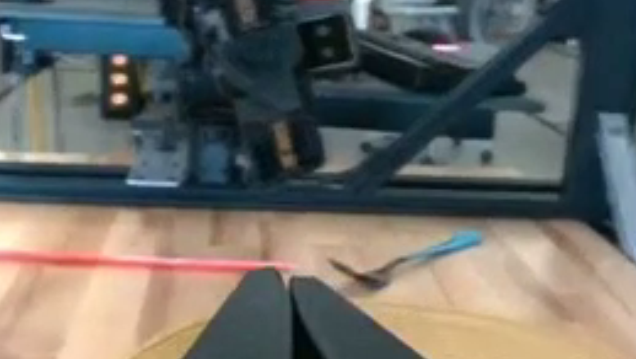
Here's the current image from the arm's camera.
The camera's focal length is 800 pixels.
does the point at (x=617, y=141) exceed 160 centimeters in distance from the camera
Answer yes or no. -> No
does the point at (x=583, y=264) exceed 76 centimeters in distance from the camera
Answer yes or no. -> No
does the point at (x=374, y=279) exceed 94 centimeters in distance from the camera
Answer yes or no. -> No
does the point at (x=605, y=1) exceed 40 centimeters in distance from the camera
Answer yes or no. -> Yes
